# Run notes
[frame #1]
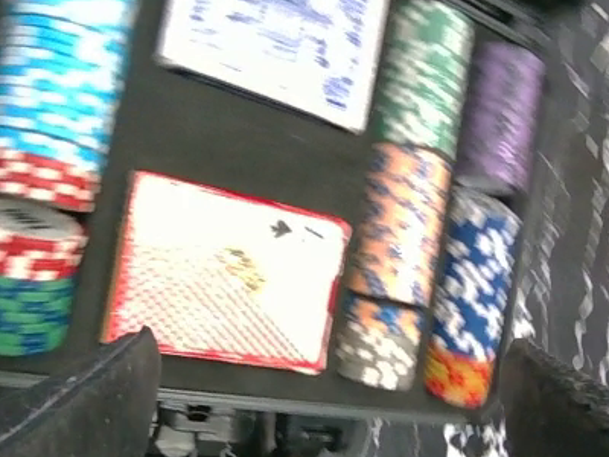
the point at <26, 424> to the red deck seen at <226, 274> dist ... 169 mm
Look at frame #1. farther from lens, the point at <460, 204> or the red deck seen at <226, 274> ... the point at <460, 204>
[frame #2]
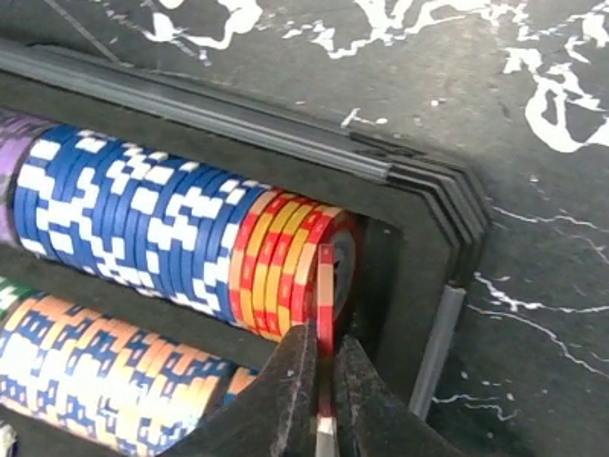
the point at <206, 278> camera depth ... 170 mm
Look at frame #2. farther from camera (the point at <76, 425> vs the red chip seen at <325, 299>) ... the point at <76, 425>
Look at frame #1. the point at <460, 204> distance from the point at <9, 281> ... 204 mm
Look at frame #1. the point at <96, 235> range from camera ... 244 mm
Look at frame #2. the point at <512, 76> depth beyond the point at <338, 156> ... 32 mm
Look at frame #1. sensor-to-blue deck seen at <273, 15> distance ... 271 mm
